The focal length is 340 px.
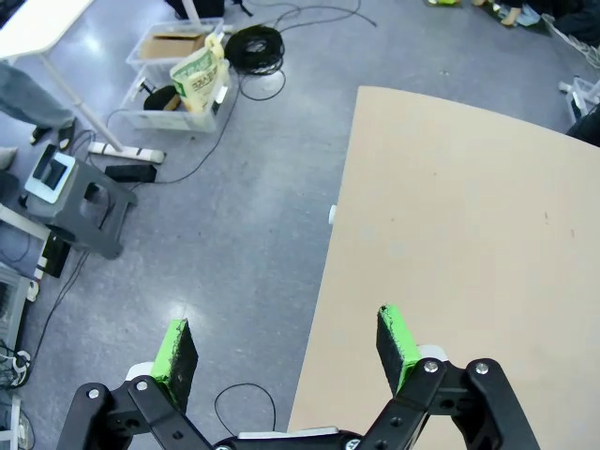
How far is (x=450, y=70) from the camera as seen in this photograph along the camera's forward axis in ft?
5.240

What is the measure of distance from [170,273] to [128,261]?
23.6 cm

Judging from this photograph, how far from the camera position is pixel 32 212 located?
1.107m

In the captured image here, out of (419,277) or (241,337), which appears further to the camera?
(241,337)

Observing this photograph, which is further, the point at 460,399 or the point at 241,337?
the point at 241,337

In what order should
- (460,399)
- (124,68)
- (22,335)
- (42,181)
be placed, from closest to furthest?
(460,399) → (42,181) → (22,335) → (124,68)

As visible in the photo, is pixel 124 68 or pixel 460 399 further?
pixel 124 68

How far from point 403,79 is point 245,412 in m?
1.720

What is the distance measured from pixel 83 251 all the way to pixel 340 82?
156.4cm

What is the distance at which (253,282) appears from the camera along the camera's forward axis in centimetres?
133.0

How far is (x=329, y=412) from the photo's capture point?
35.8cm

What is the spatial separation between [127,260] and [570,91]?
8.387 ft

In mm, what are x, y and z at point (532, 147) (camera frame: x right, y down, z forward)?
(380, -134, 452)

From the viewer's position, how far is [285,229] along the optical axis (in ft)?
4.559

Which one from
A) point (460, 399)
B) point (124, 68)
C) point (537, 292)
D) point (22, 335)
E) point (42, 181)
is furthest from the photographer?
point (124, 68)

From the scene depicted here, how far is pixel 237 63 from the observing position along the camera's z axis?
163.7 centimetres

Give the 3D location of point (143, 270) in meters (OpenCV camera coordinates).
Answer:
(-0.695, 0.181, 1.402)

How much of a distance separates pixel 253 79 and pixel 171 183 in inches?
27.73

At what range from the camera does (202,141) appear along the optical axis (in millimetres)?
1584

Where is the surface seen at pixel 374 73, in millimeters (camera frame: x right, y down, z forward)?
(391, -818, 1626)

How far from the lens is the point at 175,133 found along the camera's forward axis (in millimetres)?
1623

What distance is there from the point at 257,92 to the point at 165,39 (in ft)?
1.997

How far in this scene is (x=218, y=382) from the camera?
1213mm
